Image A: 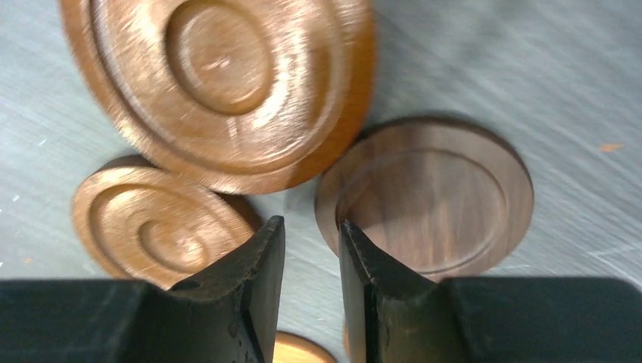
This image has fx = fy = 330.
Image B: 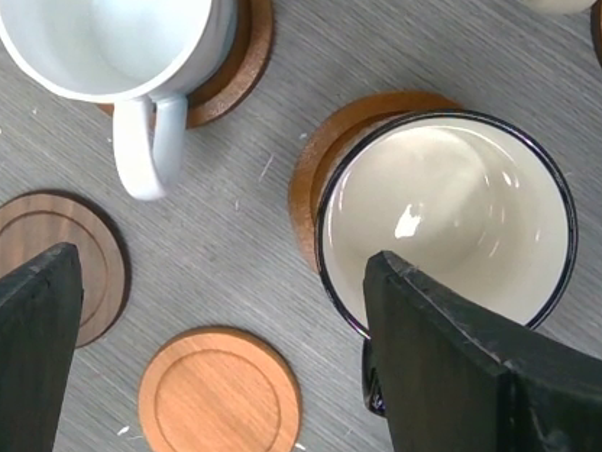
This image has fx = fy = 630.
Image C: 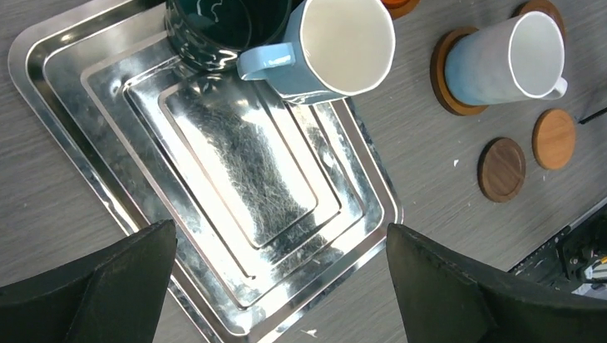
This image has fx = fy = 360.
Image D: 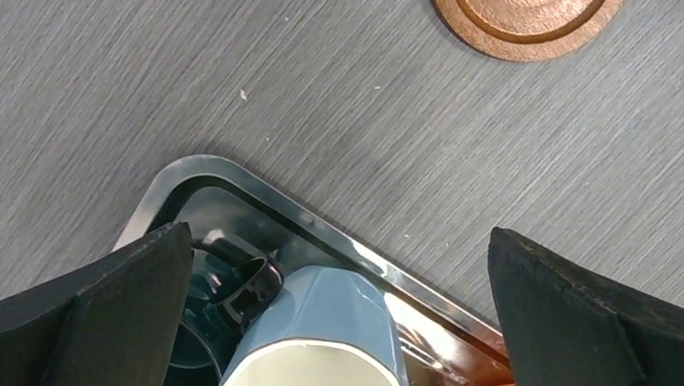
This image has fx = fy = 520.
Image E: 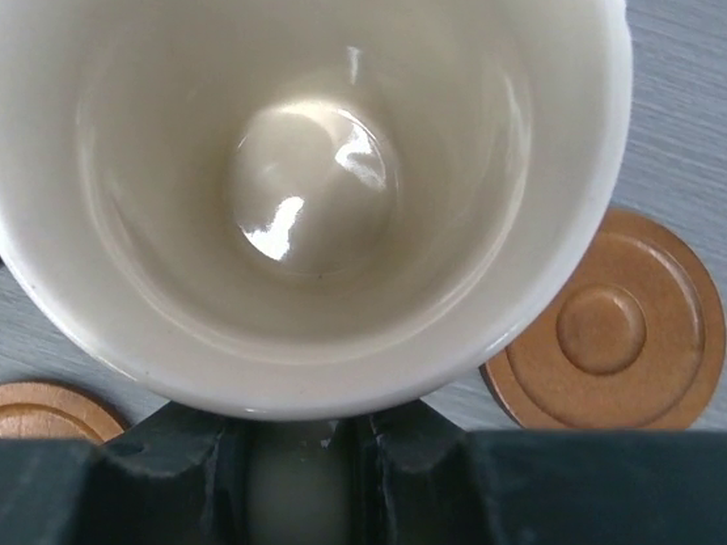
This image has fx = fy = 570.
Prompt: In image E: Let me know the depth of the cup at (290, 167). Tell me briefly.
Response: Around 0.152 m.

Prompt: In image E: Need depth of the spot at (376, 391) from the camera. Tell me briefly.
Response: The depth is 0.078 m.

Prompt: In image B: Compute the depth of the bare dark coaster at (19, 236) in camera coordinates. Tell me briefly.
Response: It's 0.331 m away.

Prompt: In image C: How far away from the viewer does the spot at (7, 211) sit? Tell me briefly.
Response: Its depth is about 0.270 m.

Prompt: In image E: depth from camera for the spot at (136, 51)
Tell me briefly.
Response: Its depth is about 0.101 m.

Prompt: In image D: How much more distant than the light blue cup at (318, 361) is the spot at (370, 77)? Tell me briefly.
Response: Approximately 0.070 m.

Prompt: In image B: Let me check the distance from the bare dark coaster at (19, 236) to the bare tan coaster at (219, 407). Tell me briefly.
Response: Looks like 0.144 m.

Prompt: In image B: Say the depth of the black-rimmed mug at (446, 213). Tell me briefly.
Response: It's about 0.308 m away.

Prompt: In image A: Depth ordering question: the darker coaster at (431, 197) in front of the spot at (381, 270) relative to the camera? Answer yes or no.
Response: No.

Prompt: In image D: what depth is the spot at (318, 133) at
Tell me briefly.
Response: I'd estimate 0.297 m.

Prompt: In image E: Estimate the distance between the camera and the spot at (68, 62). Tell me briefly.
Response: Looks like 0.086 m.

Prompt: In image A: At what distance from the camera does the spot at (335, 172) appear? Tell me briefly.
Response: It's about 0.140 m away.

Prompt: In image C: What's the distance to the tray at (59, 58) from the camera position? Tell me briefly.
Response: Looks like 0.282 m.

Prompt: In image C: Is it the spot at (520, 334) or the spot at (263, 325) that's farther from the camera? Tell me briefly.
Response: That's the spot at (263, 325).

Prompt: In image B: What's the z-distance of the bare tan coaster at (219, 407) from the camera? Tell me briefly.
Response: Approximately 0.343 m.

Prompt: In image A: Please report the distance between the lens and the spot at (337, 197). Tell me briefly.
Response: The depth is 0.146 m.

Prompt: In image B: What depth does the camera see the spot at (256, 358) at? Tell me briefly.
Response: Its depth is about 0.337 m.

